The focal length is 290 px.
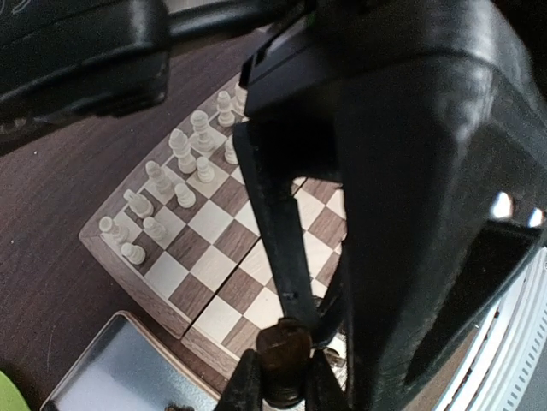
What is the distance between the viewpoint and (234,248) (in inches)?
9.59

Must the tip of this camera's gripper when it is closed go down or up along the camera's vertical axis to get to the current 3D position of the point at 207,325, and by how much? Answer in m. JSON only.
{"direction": "down", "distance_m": 0.040}

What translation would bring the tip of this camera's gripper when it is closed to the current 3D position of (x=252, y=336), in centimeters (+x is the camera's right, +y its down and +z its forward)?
(-2.5, 4.7, 12.8)

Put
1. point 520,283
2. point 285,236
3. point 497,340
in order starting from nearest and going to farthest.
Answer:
point 285,236
point 497,340
point 520,283

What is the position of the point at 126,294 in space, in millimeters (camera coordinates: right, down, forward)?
(-149, 79, 245)

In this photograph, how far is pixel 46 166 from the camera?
0.919ft

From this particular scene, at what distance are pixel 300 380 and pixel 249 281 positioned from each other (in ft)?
0.524

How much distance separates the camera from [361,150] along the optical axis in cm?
3.5

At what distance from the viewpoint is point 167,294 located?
22.5cm

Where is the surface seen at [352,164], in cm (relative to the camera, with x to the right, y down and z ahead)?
(1.0, -0.7, 3.8)

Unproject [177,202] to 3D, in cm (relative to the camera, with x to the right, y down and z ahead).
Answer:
(-9.5, -1.0, 25.3)

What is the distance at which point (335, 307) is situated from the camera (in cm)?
9.6

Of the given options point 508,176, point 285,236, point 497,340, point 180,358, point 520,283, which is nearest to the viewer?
point 508,176

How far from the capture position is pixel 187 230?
245mm

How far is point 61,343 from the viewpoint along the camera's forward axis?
8.59 inches

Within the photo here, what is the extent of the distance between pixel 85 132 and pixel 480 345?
0.543 metres

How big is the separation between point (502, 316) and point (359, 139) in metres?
0.370

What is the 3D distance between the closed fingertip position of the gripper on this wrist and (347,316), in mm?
56

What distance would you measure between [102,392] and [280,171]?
0.286 metres

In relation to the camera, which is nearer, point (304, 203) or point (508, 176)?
point (508, 176)

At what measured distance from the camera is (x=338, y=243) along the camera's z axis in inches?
10.00

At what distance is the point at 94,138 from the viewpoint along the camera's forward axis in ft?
0.977

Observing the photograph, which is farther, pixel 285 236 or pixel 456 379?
pixel 456 379

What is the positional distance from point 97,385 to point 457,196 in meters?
0.320

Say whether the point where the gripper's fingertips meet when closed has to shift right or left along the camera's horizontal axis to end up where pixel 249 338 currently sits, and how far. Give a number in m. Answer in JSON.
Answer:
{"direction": "left", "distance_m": 0.027}

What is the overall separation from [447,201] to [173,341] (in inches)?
10.51
